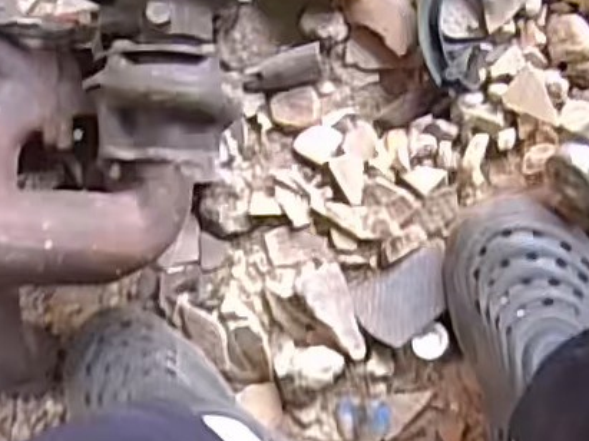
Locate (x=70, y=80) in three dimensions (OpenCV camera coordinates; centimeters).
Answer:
(-15.6, -9.7, 63.9)

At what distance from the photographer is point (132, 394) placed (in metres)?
0.64

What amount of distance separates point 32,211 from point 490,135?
34.3 cm

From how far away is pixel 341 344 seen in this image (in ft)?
2.23

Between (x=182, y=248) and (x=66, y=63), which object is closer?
(x=66, y=63)

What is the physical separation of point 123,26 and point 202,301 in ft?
0.72

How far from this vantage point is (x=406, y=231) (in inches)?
27.12

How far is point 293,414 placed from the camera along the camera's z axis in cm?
69.3

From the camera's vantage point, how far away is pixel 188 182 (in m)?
0.62

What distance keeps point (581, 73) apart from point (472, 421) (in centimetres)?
27.5

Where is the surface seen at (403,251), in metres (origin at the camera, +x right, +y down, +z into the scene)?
(0.083, 0.024, 0.689)

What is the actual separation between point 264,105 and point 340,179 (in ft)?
0.28

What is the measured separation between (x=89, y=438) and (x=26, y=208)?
144 millimetres

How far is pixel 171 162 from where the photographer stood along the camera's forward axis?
1.999ft

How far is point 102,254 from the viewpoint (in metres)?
0.58

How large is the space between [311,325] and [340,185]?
110 millimetres

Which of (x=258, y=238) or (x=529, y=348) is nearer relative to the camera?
(x=529, y=348)

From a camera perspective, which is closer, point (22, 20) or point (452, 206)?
point (22, 20)

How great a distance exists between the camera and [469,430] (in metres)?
0.68

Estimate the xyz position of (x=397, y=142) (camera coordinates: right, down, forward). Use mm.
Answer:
(79, -60, 699)

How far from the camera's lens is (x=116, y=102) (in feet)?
1.95
